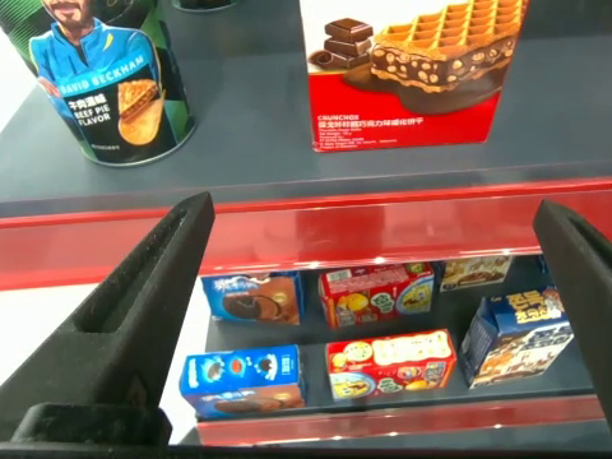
Relative to the camera, is the point at (4,249) nearer than the point at (580,24)?
a) Yes b) No
Answer: a
For this image, determine the depth of the point at (54,249).
a) 505 millimeters b) 232 millimeters
Answer: b
Find the difference in distance from the camera, the point at (485,406) versus the point at (397,191).
a) 286 millimeters b) 73 millimeters c) 144 millimeters
Answer: a
Depth to the point at (98,84), please.
a) 210 millimeters b) 318 millimeters c) 139 millimeters
Answer: a
I want to know how far the point at (580,24) is from the point at (54,249).
a) 206 millimeters b) 109 millimeters c) 387 millimeters
Answer: c
